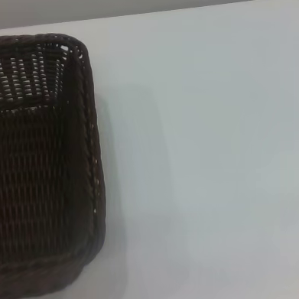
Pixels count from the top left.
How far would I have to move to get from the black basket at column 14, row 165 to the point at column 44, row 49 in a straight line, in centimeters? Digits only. 14.1
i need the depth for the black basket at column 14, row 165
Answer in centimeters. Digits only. 54.8
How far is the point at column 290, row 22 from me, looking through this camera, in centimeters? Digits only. 68.3
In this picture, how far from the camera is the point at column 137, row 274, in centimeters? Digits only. 46.3
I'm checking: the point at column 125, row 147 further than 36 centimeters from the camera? Yep.
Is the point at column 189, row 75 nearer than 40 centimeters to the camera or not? Nope.
